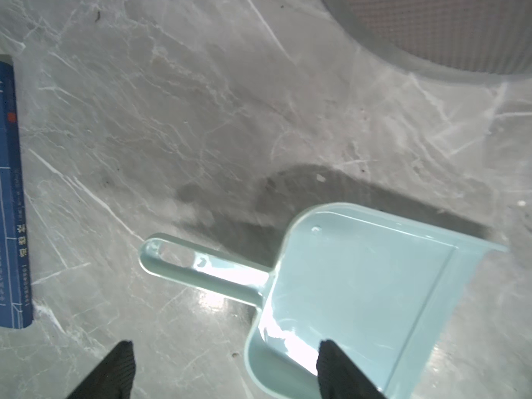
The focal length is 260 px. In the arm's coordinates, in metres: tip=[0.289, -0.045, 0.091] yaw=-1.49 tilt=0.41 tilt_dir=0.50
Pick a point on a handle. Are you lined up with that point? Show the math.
Handle: at (218, 273)
Spot straight below the gripper: (245, 280)
Error right in the picture ≈ -0.019 m
Error up in the picture ≈ 0.004 m
Picture right, in the arm's axes = (cos(yaw), sin(yaw)) = (cos(-1.49), sin(-1.49)) = (0.081, -0.997)
Picture up, in the arm's axes = (-sin(yaw), cos(yaw)) = (0.997, 0.081)
Move = error right × picture right + error up × picture up = -0.019 × (0.081, -0.997) + 0.004 × (0.997, 0.081) = (0.002, 0.019) m
New position = tip + move = (0.289, -0.045) + (0.002, 0.019) = (0.291, -0.026) m
Length of the move = √(0.002² + 0.019²) = 0.019 m
Lined up (within 0.02 m)? 0.019 < 0.02, so yes
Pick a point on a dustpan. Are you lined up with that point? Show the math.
Dustpan: at (369, 276)
Spot straight below the gripper: (245, 280)
Error right in the picture ≈ 0.078 m
Error up in the picture ≈ 0.006 m
Picture right, in the arm's axes = (cos(yaw), sin(yaw)) = (cos(-1.49), sin(-1.49)) = (0.081, -0.997)
Picture up, in the arm's axes = (-sin(yaw), cos(yaw)) = (0.997, 0.081)
Move = error right × picture right + error up × picture up = 0.078 × (0.081, -0.997) + 0.006 × (0.997, 0.081) = (0.012, -0.077) m
New position = tip + move = (0.289, -0.045) + (0.012, -0.077) = (0.301, -0.122) m
Length of the move = √(0.012² + (-0.077)²) = 0.078 m
Lined up (within 0.02 m)? 0.078 ≥ 0.02, so no
